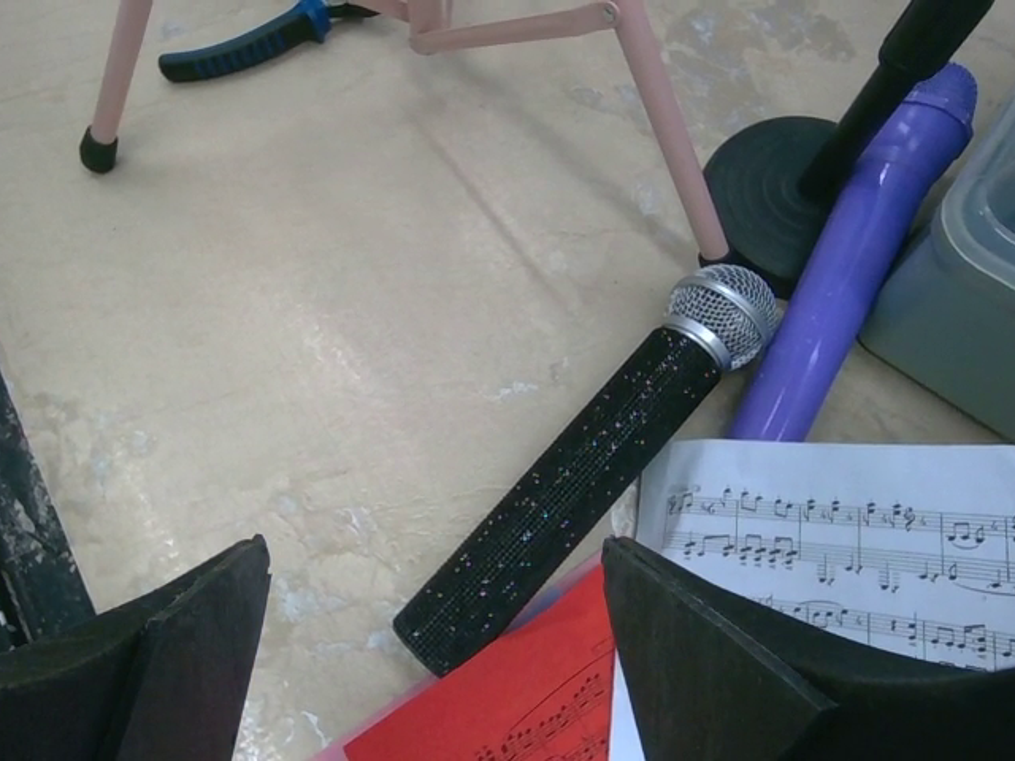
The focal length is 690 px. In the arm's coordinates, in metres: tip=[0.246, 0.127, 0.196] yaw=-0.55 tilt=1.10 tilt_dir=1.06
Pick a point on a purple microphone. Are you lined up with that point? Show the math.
Purple microphone: pixel (920, 141)
Going straight down, the gripper lands at: (461, 604)
Error right in the picture ~ 0.220 m
Error up in the picture ~ 0.202 m
Picture right, in the arm's axes = (cos(yaw), sin(yaw)) = (cos(-0.55), sin(-0.55)) = (0.853, -0.523)
Picture up, in the arm's axes = (-sin(yaw), cos(yaw)) = (0.523, 0.853)
Move = error right * picture right + error up * picture up = 0.220 * (0.853, -0.523) + 0.202 * (0.523, 0.853) = (0.293, 0.057) m
Target = tip + move = (0.246, 0.127) + (0.293, 0.057) = (0.539, 0.184) m
Distance to move = sqrt(0.293**2 + 0.057**2) = 0.298 m
Lined up (within 0.02 m)? 0.298 >= 0.02, so no
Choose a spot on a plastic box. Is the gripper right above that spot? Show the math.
Plastic box: pixel (985, 324)
Going straight down, the gripper lands at: (461, 604)
Error right in the picture ~ 0.210 m
Error up in the picture ~ 0.098 m
Picture right, in the arm's axes = (cos(yaw), sin(yaw)) = (cos(-0.55), sin(-0.55)) = (0.853, -0.523)
Picture up, in the arm's axes = (-sin(yaw), cos(yaw)) = (0.523, 0.853)
Move = error right * picture right + error up * picture up = 0.210 * (0.853, -0.523) + 0.098 * (0.523, 0.853) = (0.230, -0.026) m
Target = tip + move = (0.246, 0.127) + (0.230, -0.026) = (0.476, 0.101) m
Distance to move = sqrt(0.230**2 + (-0.026)**2) = 0.231 m
Lined up (within 0.02 m)? 0.231 >= 0.02, so no
